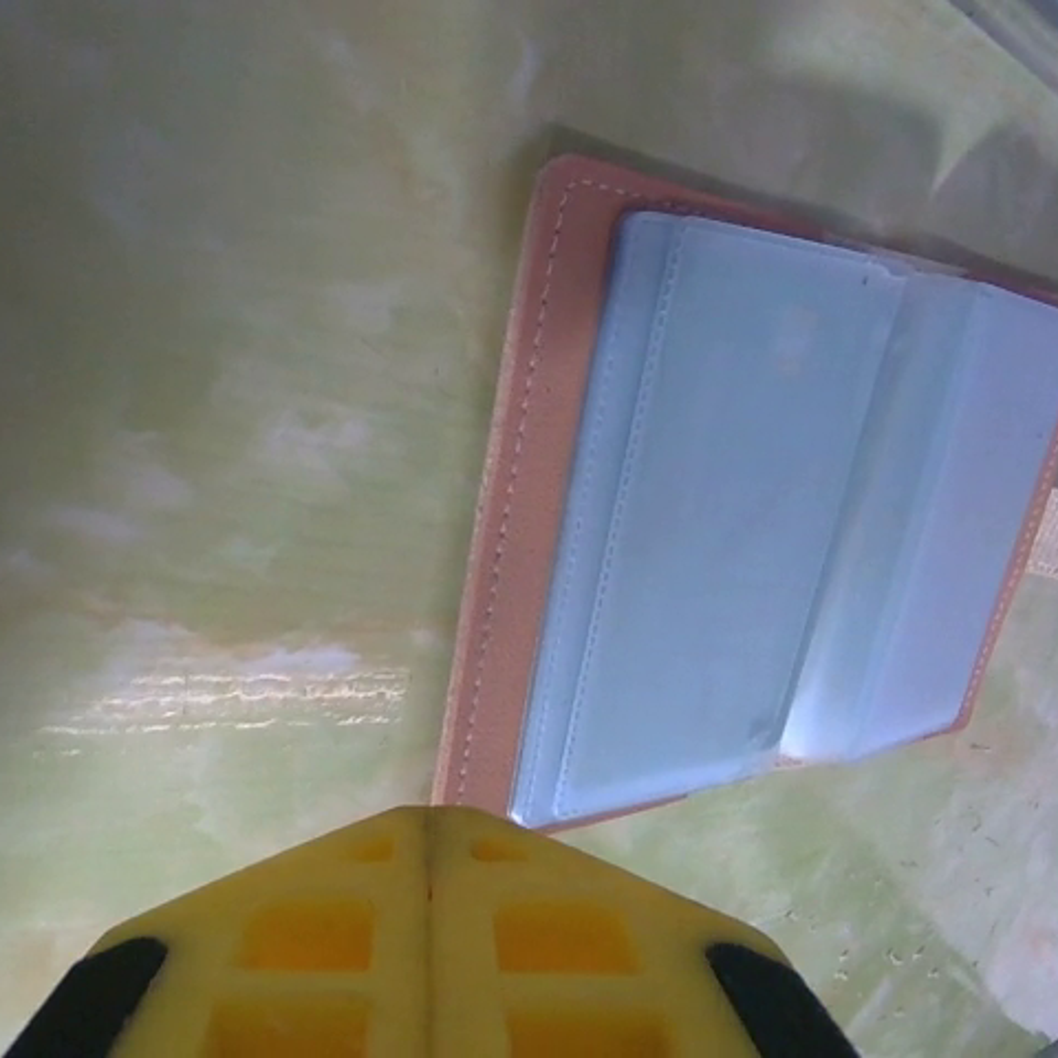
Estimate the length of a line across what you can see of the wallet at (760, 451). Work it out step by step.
Real size ≈ 10.0 cm
Opposite edges: (655, 804), (825, 236)
Size in the image = √((825 - 655)² + (804 - 236)²) = 593 px
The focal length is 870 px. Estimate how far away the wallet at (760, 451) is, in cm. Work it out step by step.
Distance = focal length × real size / size in the image = 870 × 10.0 / 593 = 14.7 cm
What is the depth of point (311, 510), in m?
0.113
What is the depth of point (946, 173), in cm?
15.8
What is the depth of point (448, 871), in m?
0.075
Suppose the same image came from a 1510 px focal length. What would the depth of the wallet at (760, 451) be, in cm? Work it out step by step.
Distance = focal length × real size / size in the image = 1510 × 10.0 / 593 = 25.5 cm
